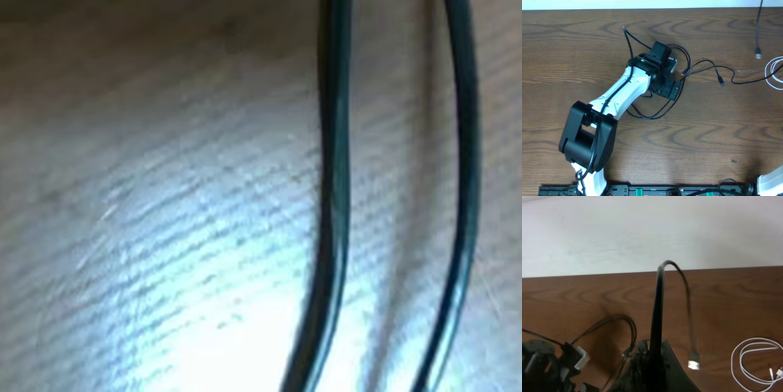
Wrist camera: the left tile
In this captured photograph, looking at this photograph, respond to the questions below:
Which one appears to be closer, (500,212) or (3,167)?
(3,167)

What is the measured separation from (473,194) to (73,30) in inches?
3.58

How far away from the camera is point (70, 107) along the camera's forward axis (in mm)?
140

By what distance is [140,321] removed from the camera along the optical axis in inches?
6.10

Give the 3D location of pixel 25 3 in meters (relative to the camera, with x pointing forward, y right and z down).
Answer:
(0.134, -0.044, -0.036)

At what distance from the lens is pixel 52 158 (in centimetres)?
14.2

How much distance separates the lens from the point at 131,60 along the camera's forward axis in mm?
140

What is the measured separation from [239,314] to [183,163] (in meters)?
0.035

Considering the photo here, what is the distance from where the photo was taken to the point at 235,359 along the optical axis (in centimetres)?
16.2

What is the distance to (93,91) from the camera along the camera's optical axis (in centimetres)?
14.0

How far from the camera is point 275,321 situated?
161mm

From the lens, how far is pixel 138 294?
0.503 feet

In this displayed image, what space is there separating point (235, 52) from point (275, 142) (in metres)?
0.020

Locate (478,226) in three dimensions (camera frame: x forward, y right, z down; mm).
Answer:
(164, 48, 7)

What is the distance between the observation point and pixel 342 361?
0.548 ft

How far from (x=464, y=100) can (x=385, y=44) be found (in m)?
0.021

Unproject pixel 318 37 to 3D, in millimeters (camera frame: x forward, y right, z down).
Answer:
(146, 12, -32)

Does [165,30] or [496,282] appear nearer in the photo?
[165,30]

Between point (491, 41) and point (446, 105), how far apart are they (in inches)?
0.65

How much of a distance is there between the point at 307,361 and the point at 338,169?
0.044m
